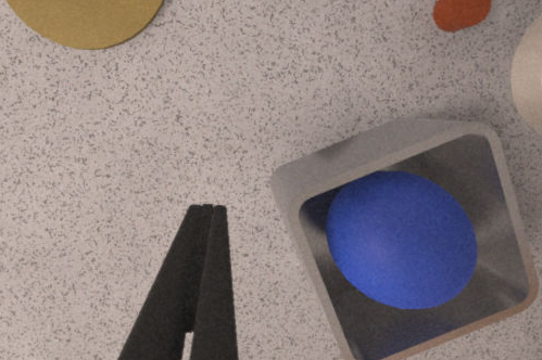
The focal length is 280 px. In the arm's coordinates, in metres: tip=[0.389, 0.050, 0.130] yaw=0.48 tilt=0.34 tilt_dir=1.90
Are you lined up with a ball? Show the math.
Ball: pixel (401, 240)
Going straight down, the gripper lands at: (215, 167)
Error right in the picture ≈ 0.079 m
Error up in the picture ≈ -0.015 m
Picture right, in the arm's axes = (cos(yaw), sin(yaw)) = (cos(0.48), sin(0.48)) = (0.887, 0.462)
Picture up, in the arm's axes = (-sin(yaw), cos(yaw)) = (-0.462, 0.887)
Move = error right × picture right + error up × picture up = 0.079 × (0.887, 0.462) + (-0.015) × (-0.462, 0.887) = (0.077, 0.023) m
Goal = tip + move = (0.389, 0.050) + (0.077, 0.023) = (0.466, 0.073) m
Distance to move = √(0.077² + 0.023²) = 0.080 m
Lined up (within 0.02 m)? 0.080 ≥ 0.02, so no
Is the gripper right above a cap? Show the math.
Cap: pixel (462, 8)
Going straight down, the gripper lands at: (215, 167)
Error right in the picture ≈ 0.136 m
Error up in the picture ≈ 0.096 m
Picture right, in the arm's axes = (cos(yaw), sin(yaw)) = (cos(0.48), sin(0.48)) = (0.887, 0.462)
Picture up, in the arm's axes = (-sin(yaw), cos(yaw)) = (-0.462, 0.887)
Move = error right × picture right + error up × picture up = 0.136 × (0.887, 0.462) + 0.096 × (-0.462, 0.887) = (0.076, 0.148) m
Goal = tip + move = (0.389, 0.050) + (0.076, 0.148) = (0.465, 0.198) m
Distance to move = √(0.076² + 0.148²) = 0.166 m
Lined up (within 0.02 m)? 0.166 ≥ 0.02, so no
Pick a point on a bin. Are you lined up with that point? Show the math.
Bin: pixel (457, 174)
Going straight down, the gripper lands at: (215, 167)
Error right in the picture ≈ 0.134 m
Error up in the picture ≈ 0.005 m (measured parallel to the ground, though from here the point appears below the landing spot)
Picture right, in the arm's axes = (cos(yaw), sin(yaw)) = (cos(0.48), sin(0.48)) = (0.887, 0.462)
Picture up, in the arm's axes = (-sin(yaw), cos(yaw)) = (-0.462, 0.887)
Move = error right × picture right + error up × picture up = 0.134 × (0.887, 0.462) + 0.005 × (-0.462, 0.887) = (0.117, 0.066) m
Goal = tip + move = (0.389, 0.050) + (0.117, 0.066) = (0.506, 0.116) m
Distance to move = √(0.117² + 0.066²) = 0.134 m
Lined up (within 0.02 m)? 0.134 ≥ 0.02, so no
